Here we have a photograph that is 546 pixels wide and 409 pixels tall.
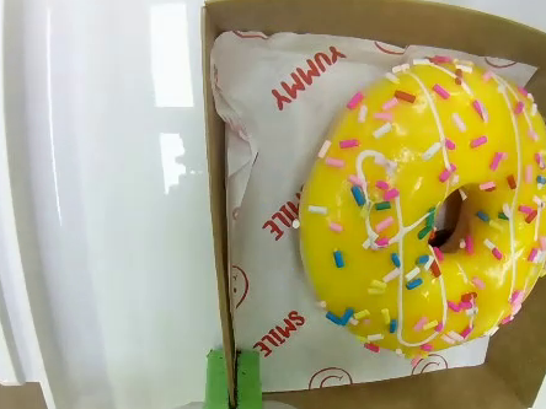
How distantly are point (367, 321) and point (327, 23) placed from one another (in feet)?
0.27

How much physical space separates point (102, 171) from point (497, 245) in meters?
0.12

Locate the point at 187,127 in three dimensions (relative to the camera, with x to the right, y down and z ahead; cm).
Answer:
(-2.6, -2.4, 13.3)

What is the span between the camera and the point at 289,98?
124 millimetres

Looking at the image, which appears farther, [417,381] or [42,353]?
[417,381]

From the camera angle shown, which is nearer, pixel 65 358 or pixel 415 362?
pixel 65 358

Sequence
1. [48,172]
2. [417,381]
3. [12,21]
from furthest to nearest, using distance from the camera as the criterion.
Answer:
[417,381] → [48,172] → [12,21]

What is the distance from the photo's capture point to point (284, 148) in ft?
0.42

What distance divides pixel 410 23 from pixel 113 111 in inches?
3.57

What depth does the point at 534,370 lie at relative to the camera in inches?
5.89

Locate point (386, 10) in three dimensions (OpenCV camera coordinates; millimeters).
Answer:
(30, -52, 108)

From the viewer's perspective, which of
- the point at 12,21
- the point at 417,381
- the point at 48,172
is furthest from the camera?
the point at 417,381

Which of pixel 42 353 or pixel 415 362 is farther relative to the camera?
pixel 415 362

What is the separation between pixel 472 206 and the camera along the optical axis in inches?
5.01

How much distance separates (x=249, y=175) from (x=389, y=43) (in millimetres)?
58

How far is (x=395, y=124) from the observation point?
106 mm

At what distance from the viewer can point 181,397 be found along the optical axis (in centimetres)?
15.2

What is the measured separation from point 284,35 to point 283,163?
0.123 feet

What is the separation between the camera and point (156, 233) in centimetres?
13.9

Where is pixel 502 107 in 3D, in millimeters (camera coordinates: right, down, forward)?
(63, -28, 111)

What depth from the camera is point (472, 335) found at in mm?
129

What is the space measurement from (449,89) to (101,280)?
4.78 inches

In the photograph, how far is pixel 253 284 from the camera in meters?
0.14
